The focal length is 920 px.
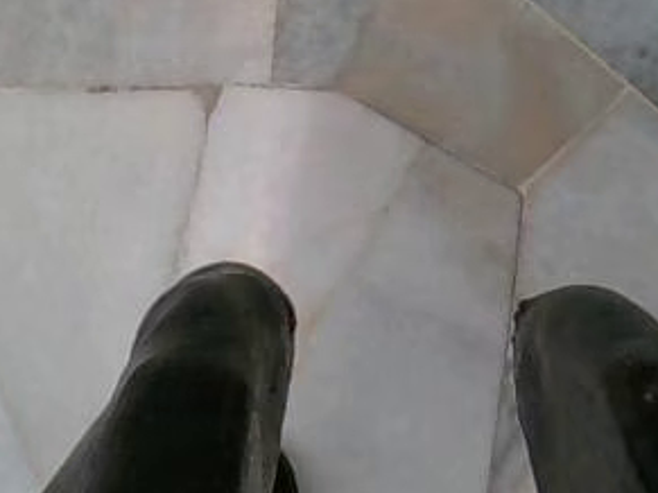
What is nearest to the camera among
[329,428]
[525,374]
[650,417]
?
[650,417]

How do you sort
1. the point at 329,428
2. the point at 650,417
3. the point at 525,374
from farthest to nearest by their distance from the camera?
the point at 329,428, the point at 525,374, the point at 650,417

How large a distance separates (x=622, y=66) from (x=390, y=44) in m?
0.173

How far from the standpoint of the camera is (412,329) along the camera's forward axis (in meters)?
0.655

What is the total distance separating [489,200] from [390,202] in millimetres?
73

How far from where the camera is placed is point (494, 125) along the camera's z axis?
0.665m

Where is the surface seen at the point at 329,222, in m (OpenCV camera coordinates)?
(-0.001, -0.017, 0.658)

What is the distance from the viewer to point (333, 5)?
668 mm

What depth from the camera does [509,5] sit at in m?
0.671

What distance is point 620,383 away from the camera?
0.237 feet

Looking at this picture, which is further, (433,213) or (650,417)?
(433,213)

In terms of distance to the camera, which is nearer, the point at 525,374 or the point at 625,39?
the point at 525,374

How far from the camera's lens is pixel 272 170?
2.164 feet

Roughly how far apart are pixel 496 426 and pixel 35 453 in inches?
12.90

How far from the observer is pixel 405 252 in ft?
2.161

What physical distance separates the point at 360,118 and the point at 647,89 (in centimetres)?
21.4

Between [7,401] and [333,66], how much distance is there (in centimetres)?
33.2

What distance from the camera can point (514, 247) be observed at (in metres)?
0.662

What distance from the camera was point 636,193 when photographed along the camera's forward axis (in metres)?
0.666

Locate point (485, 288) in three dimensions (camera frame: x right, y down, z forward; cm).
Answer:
(11.3, 3.0, 65.9)

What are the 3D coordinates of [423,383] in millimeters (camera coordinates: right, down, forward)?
(68, 98, 653)

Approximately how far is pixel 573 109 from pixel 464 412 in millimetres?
235
